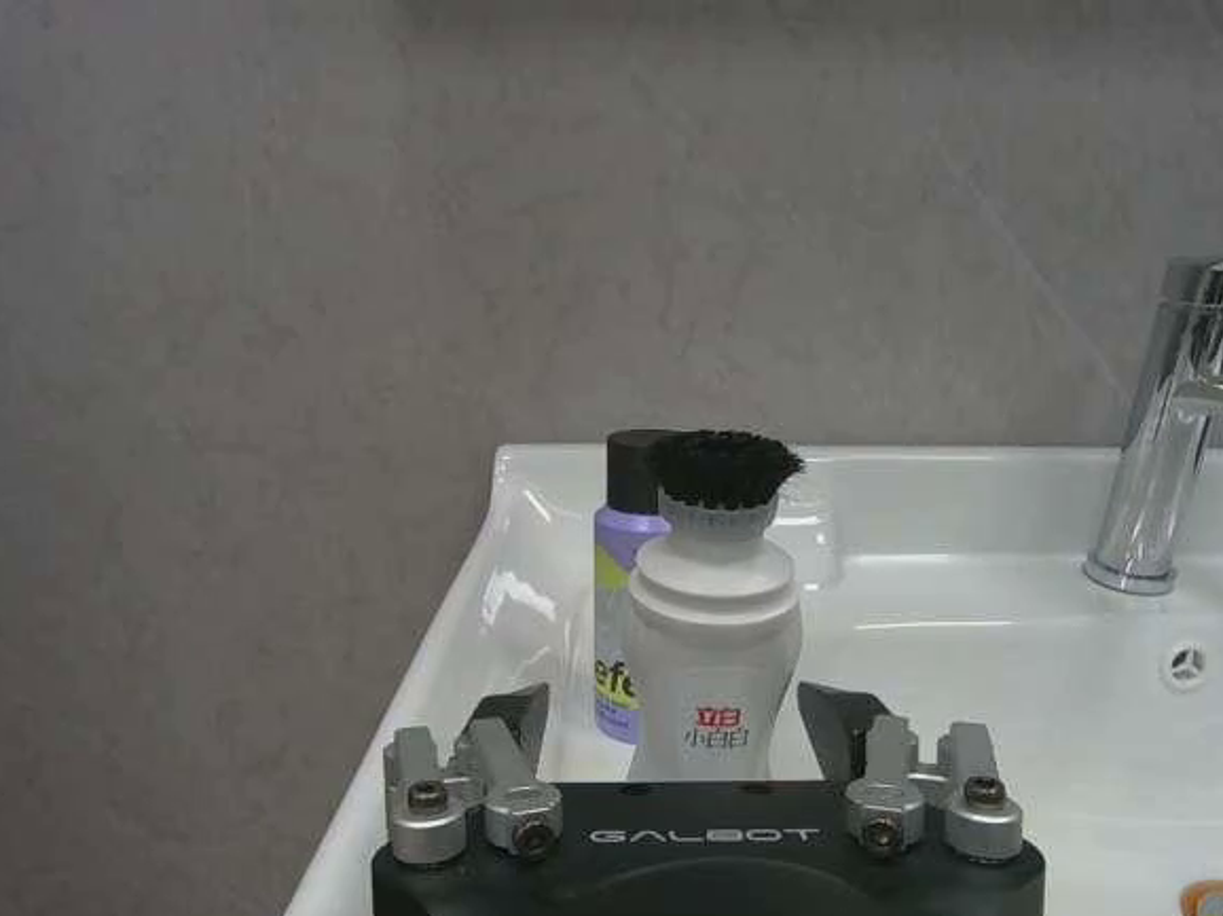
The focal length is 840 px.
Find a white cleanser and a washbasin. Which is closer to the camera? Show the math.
White cleanser: at (709, 633), depth ≈ 17.7 cm
Washbasin: at (951, 614), depth ≈ 47.4 cm
Comparison: 17.7 < 47.4
Closer: white cleanser
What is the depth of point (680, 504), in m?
0.18
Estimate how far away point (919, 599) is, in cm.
49.0
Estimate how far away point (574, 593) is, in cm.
48.6
